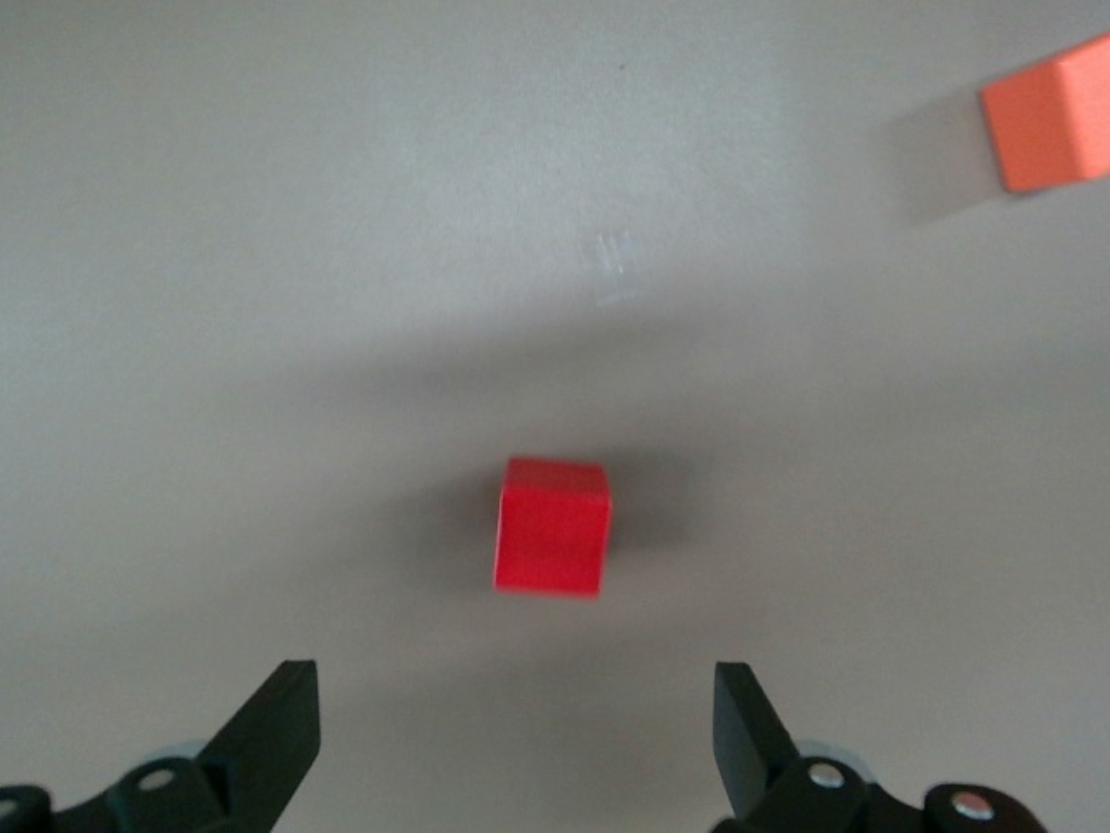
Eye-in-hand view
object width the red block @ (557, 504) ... 4.9 cm
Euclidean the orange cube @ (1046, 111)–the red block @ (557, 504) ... 26.0 cm
